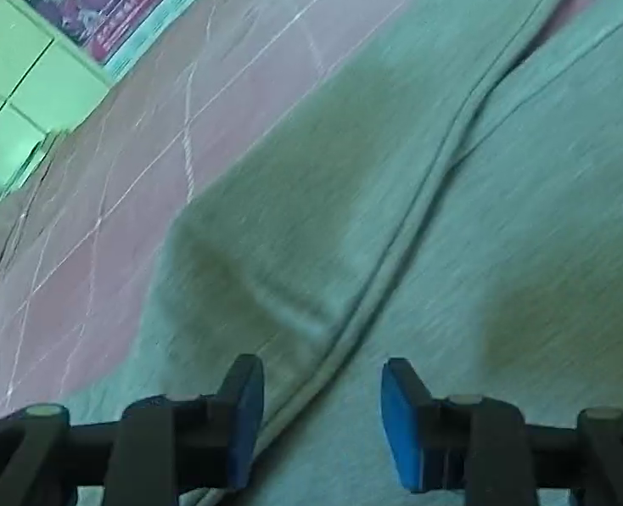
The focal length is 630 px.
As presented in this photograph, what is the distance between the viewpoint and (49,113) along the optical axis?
6.491 ft

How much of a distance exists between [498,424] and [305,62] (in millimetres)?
440

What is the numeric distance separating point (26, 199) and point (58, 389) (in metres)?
1.05

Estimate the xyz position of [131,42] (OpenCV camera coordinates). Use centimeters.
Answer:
(-57.9, -66.6, 189.4)

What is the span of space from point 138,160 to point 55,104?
1.48 metres

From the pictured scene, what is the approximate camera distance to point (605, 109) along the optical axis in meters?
0.17

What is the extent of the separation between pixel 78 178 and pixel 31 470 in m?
0.98

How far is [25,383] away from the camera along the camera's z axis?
566 millimetres

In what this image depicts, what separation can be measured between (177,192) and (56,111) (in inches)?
65.80

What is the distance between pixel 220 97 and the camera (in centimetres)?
61.3

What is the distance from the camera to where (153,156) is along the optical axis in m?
0.67

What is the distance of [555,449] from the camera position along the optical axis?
88mm

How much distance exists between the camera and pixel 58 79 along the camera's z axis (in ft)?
6.29

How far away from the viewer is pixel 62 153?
1427 mm

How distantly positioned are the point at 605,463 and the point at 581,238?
3.56 inches

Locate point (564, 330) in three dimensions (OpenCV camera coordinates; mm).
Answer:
(62, 19, 146)

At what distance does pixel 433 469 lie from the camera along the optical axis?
10.0cm

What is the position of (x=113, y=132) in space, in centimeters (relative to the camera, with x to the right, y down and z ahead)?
(-32.9, -19.6, 100.3)
